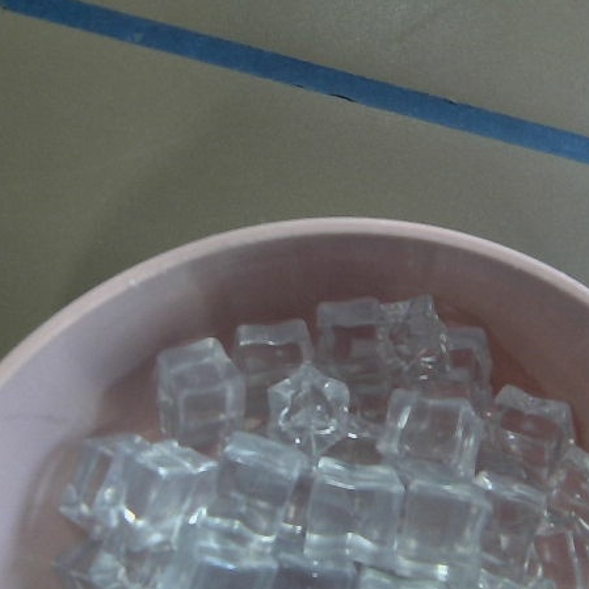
estimated width of the ice at (200, 381) (millimetres):
26
the ice at (200, 381) distance from lens (millimetres):
181
